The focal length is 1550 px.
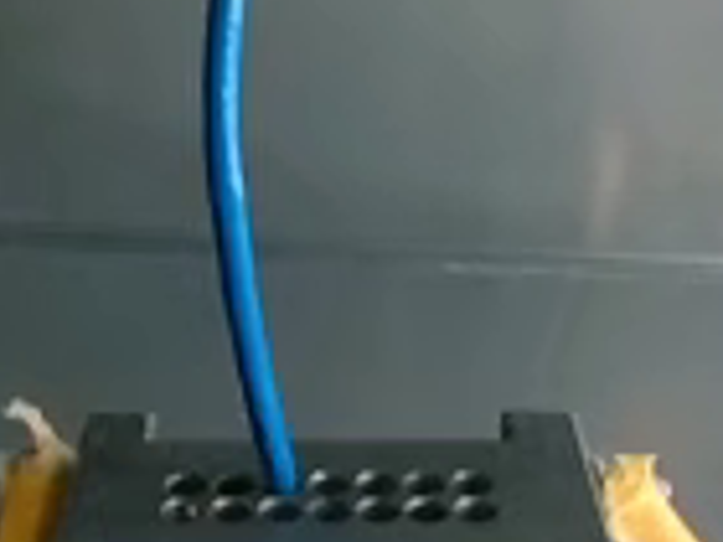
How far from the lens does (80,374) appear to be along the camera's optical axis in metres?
0.277

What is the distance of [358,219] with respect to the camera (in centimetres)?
26.5

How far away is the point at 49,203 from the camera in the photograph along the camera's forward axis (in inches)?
10.68

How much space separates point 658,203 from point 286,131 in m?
0.063

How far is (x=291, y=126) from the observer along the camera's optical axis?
26.3 cm

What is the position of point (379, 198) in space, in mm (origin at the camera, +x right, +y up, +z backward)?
(3, 12, -264)

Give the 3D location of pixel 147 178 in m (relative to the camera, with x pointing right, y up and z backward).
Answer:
(-0.037, 0.016, -0.268)

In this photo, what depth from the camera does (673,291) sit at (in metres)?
0.262

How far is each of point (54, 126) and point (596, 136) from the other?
0.093 meters

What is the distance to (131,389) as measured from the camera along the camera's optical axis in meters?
0.277

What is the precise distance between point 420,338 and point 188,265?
4.2 cm

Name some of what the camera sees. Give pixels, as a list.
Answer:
- blue cable (234, 95)

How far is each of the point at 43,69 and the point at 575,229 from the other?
0.311 feet

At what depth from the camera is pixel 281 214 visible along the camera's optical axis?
0.875ft

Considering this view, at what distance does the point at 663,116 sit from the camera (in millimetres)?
256
